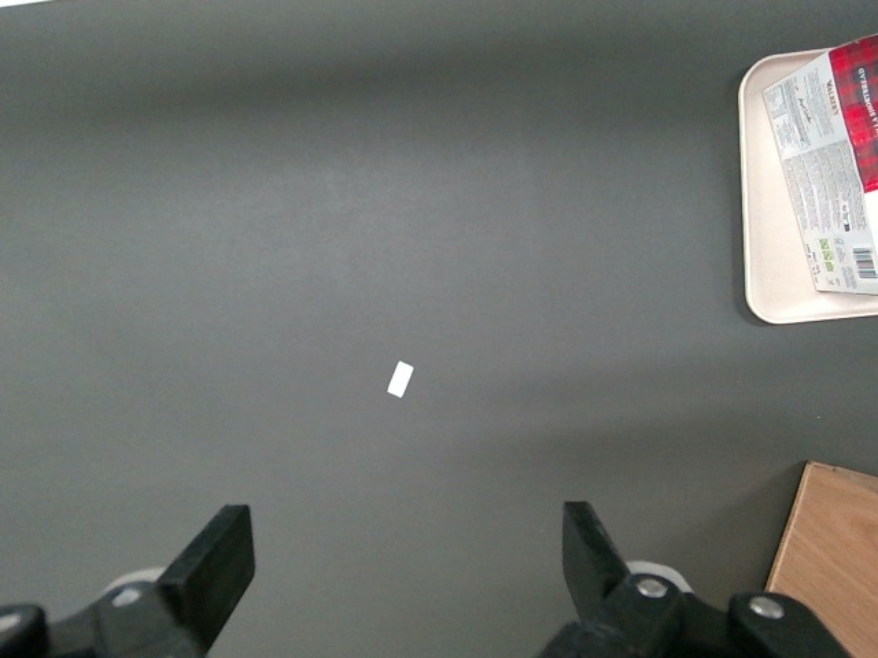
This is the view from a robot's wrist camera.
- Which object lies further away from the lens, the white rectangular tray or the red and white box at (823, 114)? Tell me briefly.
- I'd go with the white rectangular tray.
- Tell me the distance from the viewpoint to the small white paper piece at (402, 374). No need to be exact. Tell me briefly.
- Looks like 564 mm.
